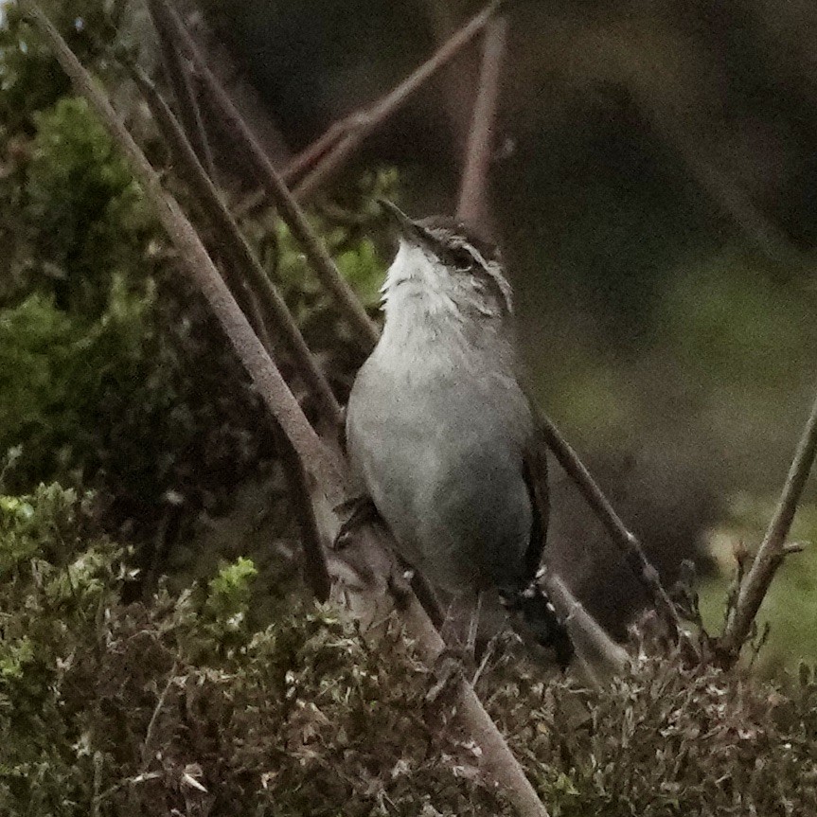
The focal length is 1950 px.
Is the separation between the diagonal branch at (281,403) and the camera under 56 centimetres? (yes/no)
yes

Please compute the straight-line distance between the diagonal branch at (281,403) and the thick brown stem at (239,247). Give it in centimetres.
5.1 centimetres

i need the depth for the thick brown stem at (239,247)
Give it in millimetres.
463 millimetres

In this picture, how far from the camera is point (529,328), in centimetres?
48.9 centimetres

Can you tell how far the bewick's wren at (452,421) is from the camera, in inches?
18.0 inches

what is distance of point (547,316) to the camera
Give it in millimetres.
489 millimetres

